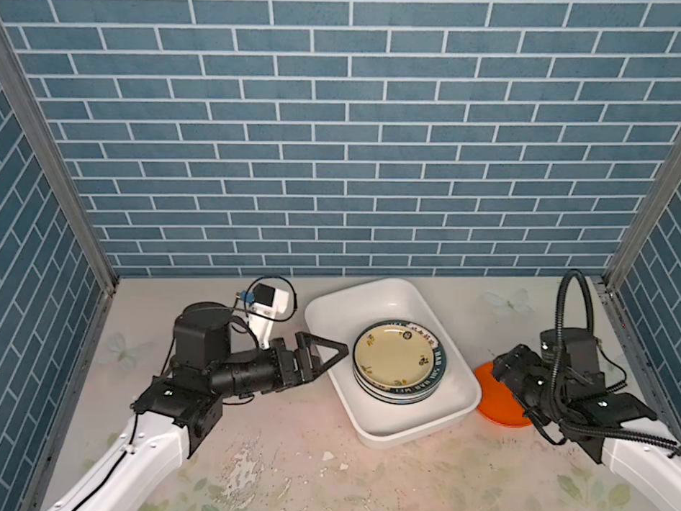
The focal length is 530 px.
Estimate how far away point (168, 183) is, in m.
1.088
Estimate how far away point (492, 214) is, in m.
1.147
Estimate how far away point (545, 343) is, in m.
0.677
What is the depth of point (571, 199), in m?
1.124
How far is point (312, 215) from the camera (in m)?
1.153
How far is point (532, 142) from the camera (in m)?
1.020
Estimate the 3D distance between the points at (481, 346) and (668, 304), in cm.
38.5
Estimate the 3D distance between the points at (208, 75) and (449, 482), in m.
0.826
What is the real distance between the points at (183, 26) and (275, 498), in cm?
79.7
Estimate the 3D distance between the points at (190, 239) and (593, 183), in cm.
87.5
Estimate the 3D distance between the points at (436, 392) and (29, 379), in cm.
75.6
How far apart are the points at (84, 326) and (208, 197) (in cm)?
41.3
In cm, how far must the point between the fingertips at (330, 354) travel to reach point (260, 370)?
11.9
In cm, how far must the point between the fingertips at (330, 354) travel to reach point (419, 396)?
30.0
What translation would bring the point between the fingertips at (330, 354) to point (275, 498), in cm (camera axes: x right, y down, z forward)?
-9.8, 25.5, 14.5
